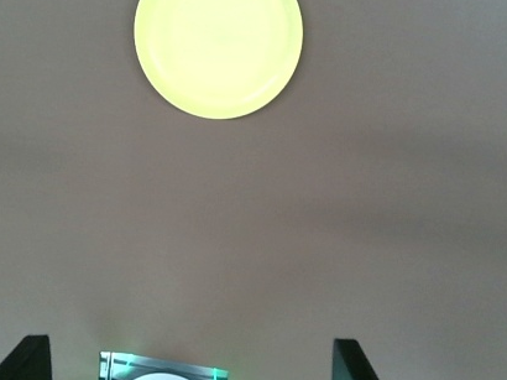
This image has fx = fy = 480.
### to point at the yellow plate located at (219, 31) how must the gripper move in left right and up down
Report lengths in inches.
right 0.2 inches and up 7.0 inches

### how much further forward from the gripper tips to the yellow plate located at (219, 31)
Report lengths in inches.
about 15.6 inches

